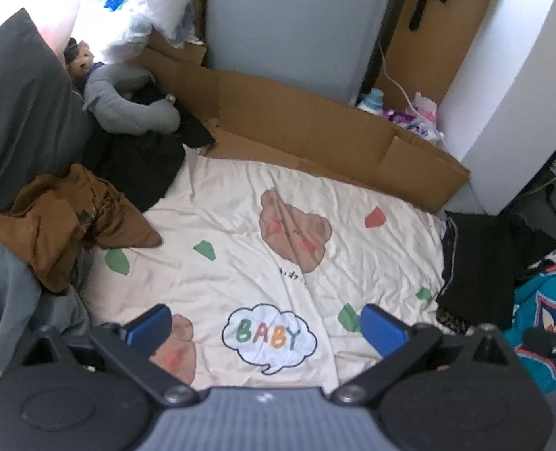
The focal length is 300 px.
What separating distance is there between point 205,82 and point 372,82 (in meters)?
0.50

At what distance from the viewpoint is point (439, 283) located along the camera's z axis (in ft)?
2.15

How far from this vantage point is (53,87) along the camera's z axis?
1.413 ft

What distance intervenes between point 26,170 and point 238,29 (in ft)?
1.97

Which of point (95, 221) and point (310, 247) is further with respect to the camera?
point (310, 247)

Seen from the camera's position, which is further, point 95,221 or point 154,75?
point 154,75

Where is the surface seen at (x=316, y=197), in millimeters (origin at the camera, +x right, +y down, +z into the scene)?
(101, -73, 760)

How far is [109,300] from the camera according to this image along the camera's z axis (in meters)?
0.50

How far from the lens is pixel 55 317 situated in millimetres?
356

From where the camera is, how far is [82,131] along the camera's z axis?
53.7cm

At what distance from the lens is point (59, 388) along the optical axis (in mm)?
45

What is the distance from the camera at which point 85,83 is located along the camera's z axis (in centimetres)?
54.4

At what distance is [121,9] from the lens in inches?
21.53

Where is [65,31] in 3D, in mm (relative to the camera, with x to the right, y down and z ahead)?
(-484, -453, 412)

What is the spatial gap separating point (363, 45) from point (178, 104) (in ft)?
1.77

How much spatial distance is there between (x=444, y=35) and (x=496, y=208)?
563 millimetres

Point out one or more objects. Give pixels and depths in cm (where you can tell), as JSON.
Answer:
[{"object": "crumpled brown garment", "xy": [66, 224], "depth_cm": 41.2}, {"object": "grey garment", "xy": [10, 308]}, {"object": "cream bear-print sheet", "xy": [268, 252], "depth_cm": 64.1}, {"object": "grey panel", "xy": [292, 18], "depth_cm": 55.5}, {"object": "grey neck pillow", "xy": [125, 109], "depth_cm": 55.8}, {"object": "flattened cardboard sheet", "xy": [308, 129], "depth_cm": 76.6}]
